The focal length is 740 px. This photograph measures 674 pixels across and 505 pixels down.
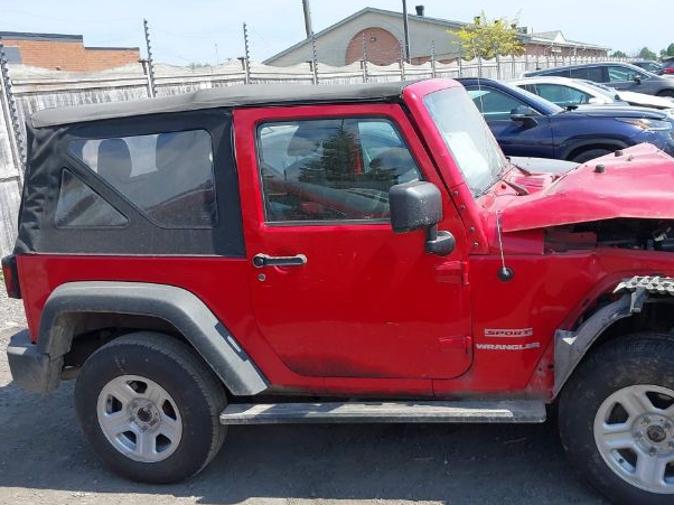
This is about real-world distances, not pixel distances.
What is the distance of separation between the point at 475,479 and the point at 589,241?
4.42 ft

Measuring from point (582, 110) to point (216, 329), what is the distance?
7438mm

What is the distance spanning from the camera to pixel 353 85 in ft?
11.8

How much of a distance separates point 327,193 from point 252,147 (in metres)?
0.44

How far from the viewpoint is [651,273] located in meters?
3.25

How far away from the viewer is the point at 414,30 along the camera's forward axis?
43648mm

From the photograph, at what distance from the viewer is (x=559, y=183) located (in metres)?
3.87

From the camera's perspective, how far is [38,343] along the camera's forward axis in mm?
4014

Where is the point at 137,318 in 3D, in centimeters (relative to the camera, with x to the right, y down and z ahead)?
(-108, 36, 399)

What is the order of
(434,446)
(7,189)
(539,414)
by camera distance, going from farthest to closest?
(7,189) → (434,446) → (539,414)

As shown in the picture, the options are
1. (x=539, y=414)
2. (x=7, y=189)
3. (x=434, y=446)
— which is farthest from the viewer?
(x=7, y=189)

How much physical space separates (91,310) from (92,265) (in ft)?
0.86

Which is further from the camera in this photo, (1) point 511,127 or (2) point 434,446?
(1) point 511,127

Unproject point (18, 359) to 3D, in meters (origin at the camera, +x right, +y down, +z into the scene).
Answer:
(-1.76, 0.59, 4.09)

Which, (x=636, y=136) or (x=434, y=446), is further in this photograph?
(x=636, y=136)

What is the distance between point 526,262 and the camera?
3.35 metres

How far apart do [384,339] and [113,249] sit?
1.51 meters

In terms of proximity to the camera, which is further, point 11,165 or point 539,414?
point 11,165

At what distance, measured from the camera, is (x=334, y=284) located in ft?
11.7

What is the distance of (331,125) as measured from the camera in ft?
11.8

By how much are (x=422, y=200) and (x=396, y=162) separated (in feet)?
1.34

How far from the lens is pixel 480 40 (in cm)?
3672

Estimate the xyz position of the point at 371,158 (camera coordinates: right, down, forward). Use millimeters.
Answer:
(165, -452, 3568)
